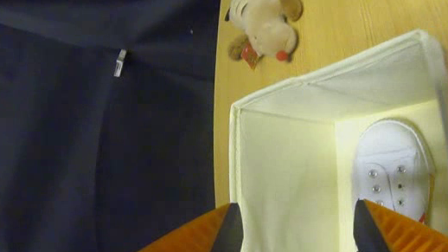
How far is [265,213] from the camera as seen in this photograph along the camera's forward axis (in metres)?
0.28

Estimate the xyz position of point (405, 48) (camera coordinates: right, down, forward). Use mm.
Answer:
(87, -43, 113)

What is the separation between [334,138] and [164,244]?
28.1cm

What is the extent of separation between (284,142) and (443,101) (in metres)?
0.20

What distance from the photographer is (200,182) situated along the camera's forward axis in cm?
96.8

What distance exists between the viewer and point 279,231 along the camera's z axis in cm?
28.2

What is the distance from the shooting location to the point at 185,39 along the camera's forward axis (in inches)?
39.76

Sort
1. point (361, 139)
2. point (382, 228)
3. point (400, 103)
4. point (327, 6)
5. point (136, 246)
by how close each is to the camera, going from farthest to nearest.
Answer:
1. point (136, 246)
2. point (327, 6)
3. point (361, 139)
4. point (400, 103)
5. point (382, 228)

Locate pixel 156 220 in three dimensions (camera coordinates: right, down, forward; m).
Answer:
(-0.241, 0.363, 0.900)

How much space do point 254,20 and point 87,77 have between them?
0.70 metres

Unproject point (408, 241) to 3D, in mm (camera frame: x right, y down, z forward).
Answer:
(70, 58, 89)

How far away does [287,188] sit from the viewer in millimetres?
292

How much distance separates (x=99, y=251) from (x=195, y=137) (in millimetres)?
593

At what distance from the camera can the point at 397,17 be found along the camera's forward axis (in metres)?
0.28

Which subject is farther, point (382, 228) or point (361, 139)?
point (361, 139)

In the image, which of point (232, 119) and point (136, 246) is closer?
point (232, 119)

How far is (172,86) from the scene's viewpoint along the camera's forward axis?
39.01 inches

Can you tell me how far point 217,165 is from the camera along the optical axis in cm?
69.2

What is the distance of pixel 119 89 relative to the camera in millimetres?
931

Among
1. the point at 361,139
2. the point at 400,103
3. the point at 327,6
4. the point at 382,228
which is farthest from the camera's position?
the point at 327,6

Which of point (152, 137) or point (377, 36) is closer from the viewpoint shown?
point (377, 36)

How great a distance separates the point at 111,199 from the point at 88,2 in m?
0.75

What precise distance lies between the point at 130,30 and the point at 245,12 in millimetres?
631
